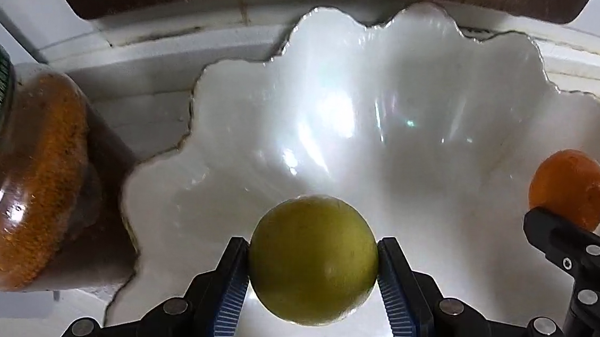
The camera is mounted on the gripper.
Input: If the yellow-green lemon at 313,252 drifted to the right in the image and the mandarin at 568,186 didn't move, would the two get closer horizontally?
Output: Yes
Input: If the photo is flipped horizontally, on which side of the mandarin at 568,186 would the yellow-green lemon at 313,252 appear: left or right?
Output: Right
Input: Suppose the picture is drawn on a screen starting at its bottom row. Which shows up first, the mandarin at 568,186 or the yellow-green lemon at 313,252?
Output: The yellow-green lemon
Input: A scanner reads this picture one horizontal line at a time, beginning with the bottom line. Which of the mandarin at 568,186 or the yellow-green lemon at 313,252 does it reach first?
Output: The yellow-green lemon
